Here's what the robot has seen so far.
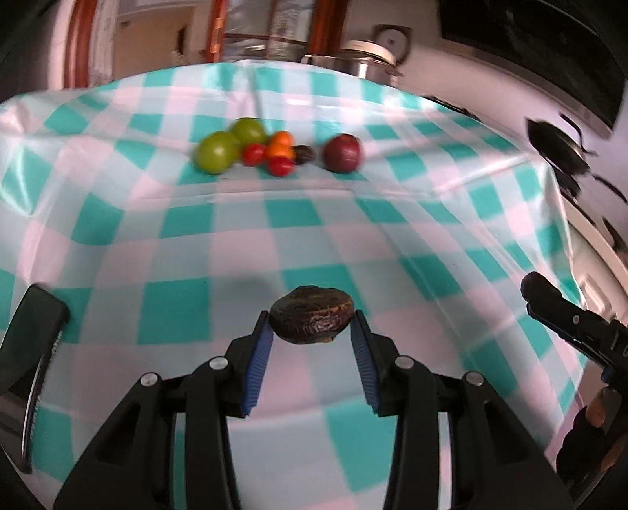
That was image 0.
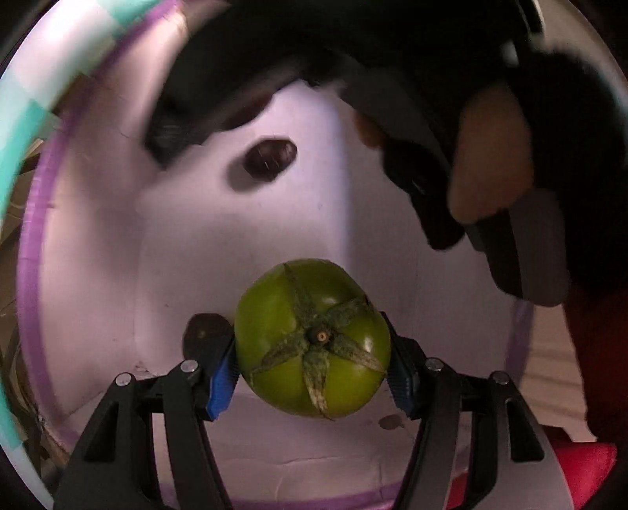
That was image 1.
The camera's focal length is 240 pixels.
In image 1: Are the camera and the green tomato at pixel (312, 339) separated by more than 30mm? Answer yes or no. yes
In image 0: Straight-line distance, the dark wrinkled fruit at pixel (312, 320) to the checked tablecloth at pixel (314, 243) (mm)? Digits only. 135
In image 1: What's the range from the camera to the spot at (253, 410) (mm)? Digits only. 140
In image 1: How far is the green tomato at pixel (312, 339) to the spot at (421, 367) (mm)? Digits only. 41
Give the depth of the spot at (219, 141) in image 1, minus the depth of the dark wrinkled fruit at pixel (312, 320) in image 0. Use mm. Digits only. 86
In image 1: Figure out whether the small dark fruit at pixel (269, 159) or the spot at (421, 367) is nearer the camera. spot at (421, 367)
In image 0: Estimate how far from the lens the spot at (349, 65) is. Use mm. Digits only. 791
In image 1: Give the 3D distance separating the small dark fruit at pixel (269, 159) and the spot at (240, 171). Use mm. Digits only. 36
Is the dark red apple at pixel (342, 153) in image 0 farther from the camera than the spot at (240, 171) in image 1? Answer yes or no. yes
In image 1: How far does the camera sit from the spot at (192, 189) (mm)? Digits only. 175
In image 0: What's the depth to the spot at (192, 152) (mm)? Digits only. 321
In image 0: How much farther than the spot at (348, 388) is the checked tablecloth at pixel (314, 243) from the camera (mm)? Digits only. 96
